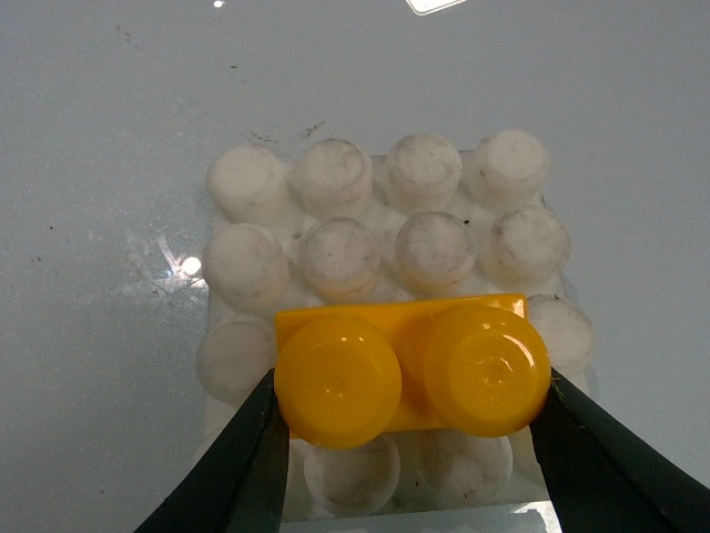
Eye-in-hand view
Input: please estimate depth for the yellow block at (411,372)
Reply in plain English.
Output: Around 9 cm.
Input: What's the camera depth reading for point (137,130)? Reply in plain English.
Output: It's roughly 19 cm from the lens.
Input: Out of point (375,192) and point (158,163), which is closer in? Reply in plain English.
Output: Point (375,192) is the nearer one.
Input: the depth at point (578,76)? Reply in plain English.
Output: Close to 20 cm.
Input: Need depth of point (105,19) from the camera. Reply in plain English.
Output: It's roughly 21 cm from the lens.
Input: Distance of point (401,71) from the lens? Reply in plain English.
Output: 20 cm from the camera.
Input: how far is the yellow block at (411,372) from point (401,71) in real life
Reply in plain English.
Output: About 15 cm apart.
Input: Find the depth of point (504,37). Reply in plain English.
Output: It's about 20 cm away.
